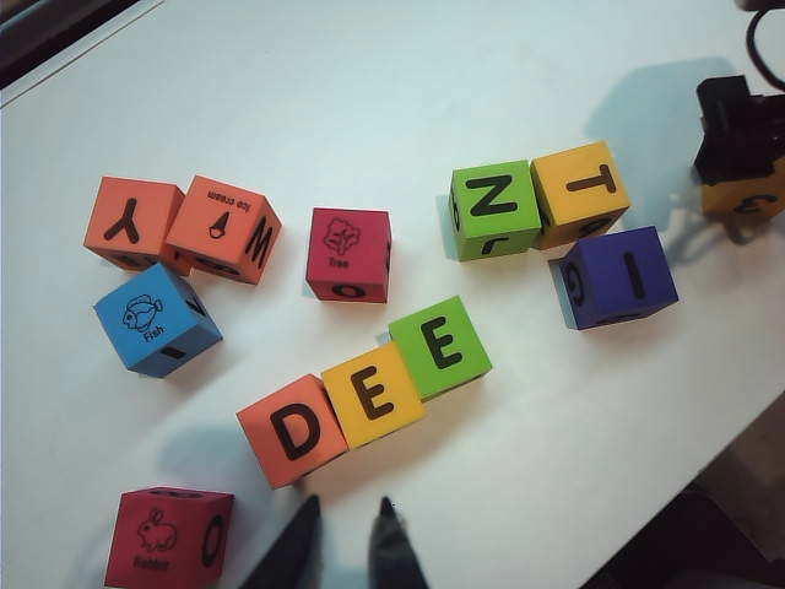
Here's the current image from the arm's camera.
Which one, the lime green block at pixel [443, 350] or the blue Fish block at pixel [156, 322], is not the rightmost of the two? Answer: the blue Fish block
Suppose two copies of the blue Fish block at pixel [156, 322] slid sideways at the same speed in opposite directions. Which way, left or right, is the one that exits the photo first going? Answer: left
